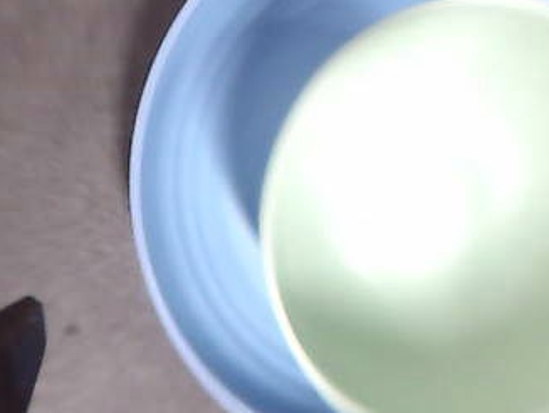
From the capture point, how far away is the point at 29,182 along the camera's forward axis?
25.6 centimetres

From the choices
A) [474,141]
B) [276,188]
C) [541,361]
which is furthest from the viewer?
[474,141]

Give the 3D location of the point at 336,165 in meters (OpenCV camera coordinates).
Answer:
(0.021, -0.014, 0.259)

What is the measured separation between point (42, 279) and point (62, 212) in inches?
0.90

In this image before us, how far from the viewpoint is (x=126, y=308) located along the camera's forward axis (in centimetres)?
26.7

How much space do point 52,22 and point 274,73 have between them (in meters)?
0.075

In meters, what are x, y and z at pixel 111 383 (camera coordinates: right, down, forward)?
(-0.054, 0.059, 0.269)

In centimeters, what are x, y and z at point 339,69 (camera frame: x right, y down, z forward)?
(1.9, -4.0, 21.9)

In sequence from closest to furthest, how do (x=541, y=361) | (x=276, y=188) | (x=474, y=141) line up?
(x=276, y=188), (x=541, y=361), (x=474, y=141)

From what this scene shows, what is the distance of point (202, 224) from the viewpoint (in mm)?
256

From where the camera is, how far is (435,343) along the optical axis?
25.6 cm

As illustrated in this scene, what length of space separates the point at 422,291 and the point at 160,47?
122 millimetres

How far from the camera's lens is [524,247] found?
27.3 centimetres

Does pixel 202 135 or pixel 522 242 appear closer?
pixel 202 135

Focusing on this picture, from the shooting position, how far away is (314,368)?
0.728ft

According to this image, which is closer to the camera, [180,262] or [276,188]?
[276,188]

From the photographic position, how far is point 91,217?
0.261 meters

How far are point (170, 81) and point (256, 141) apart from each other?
0.038 m

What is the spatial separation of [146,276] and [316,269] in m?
0.053

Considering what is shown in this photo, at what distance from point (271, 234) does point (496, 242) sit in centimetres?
10.0

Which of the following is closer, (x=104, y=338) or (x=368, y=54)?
(x=368, y=54)

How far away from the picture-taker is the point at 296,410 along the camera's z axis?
0.266 meters

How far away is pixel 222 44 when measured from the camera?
249 mm
